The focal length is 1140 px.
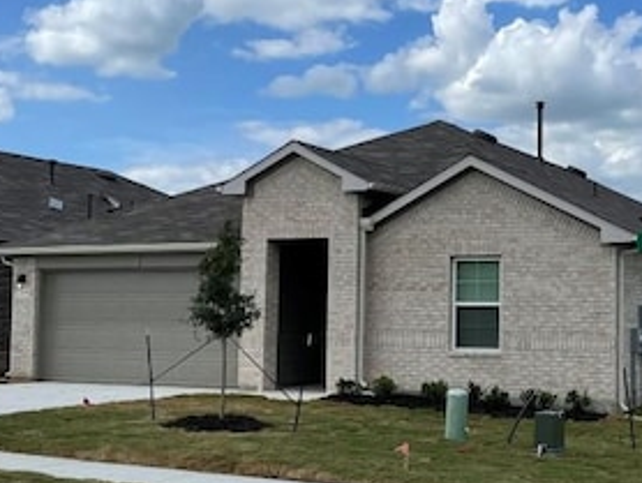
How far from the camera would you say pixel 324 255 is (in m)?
22.4

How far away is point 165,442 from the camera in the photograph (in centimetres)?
1374

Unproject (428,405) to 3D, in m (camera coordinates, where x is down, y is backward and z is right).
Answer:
(2.67, -18.45, 1.74)

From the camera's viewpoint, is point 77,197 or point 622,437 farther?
point 77,197

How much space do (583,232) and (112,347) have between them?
33.9 feet

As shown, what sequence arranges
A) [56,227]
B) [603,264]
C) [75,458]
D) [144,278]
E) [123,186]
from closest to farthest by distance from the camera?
[75,458] → [603,264] → [144,278] → [56,227] → [123,186]

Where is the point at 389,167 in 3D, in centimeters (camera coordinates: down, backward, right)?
(-144, -2232, 134)

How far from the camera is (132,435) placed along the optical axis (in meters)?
14.3

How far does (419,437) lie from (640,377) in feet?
17.9

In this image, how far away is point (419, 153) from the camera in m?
24.2

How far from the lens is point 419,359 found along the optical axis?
19.3 meters

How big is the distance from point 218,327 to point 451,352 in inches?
185

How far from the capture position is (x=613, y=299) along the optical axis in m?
17.6

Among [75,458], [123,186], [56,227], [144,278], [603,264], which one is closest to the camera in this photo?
[75,458]

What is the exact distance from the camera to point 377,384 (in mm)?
19276

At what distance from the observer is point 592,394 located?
58.1 feet

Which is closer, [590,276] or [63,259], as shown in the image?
[590,276]

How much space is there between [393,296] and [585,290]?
350 centimetres

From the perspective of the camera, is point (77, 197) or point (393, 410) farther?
point (77, 197)

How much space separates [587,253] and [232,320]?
5.87 metres

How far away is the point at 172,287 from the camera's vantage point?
23.0m

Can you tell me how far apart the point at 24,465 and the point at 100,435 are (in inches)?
79.5

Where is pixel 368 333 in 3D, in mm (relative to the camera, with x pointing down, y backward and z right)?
(1616, -19981, 833)
